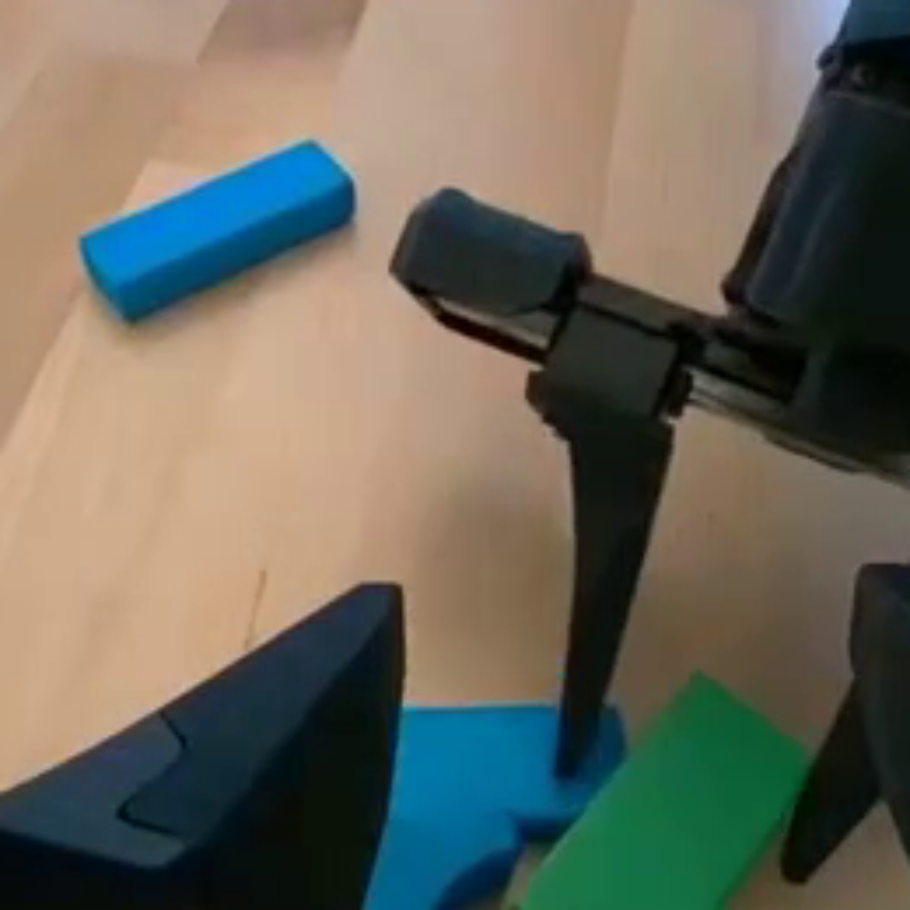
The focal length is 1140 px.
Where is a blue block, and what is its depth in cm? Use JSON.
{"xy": [236, 222], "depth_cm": 31.6}
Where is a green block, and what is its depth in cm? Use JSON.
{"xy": [631, 887], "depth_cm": 20.7}
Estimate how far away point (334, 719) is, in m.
0.077
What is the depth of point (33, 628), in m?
0.256
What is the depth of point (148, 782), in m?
0.062
